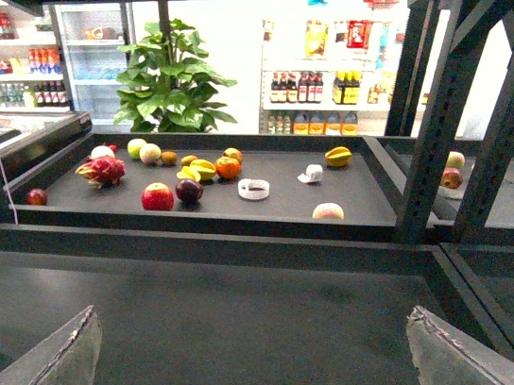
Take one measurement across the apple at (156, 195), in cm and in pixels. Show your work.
True span ≈ 8.9 cm
Edges: (142, 195), (173, 197)
Apparent span = sqrt((173 - 142)^2 + (197 - 195)^2) = 31 px
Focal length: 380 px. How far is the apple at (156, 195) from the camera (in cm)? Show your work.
Distance from the camera = focal length * true span / apparent span = 380 * 8.9 / 31 = 109.1 cm
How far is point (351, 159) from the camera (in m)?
1.437
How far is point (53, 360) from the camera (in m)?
0.076
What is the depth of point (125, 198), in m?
1.187
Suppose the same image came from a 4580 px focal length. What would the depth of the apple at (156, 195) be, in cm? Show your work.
Distance from the camera = focal length * true span / apparent span = 4580 * 8.9 / 31 = 1314.9 cm
